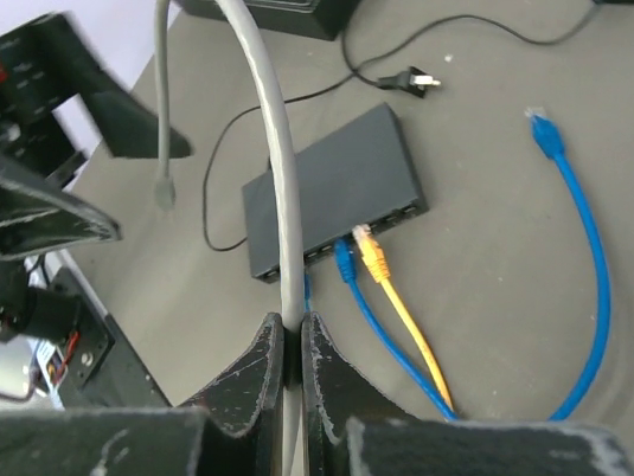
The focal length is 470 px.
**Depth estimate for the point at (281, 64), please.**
The camera is 0.532 meters from the point at (281, 64).

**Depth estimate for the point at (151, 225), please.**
The camera is 0.565 meters from the point at (151, 225).

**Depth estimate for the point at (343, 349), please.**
The camera is 0.353 meters from the point at (343, 349).

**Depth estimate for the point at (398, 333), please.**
The camera is 0.333 meters from the point at (398, 333).

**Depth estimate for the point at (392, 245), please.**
The camera is 0.363 meters from the point at (392, 245).

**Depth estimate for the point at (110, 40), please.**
The camera is 0.757 meters from the point at (110, 40).

